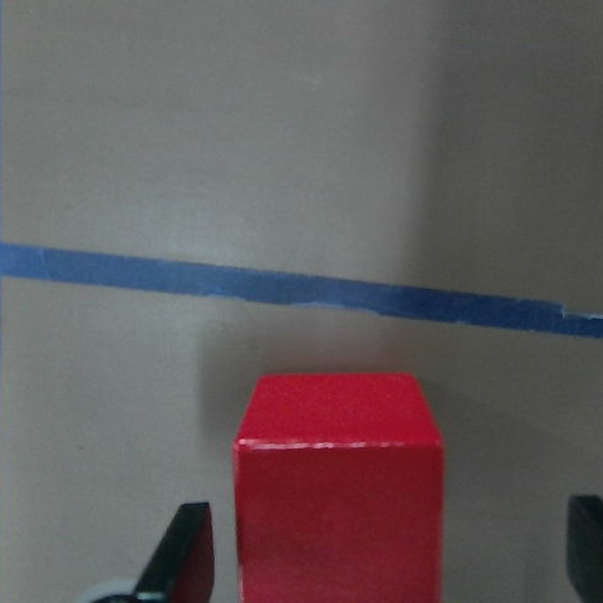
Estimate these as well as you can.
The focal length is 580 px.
- Quick one: fingertip distance to the red block at pixel [338, 452]?
Options: 23 mm | 57 mm | 88 mm | 36 mm
- 36 mm
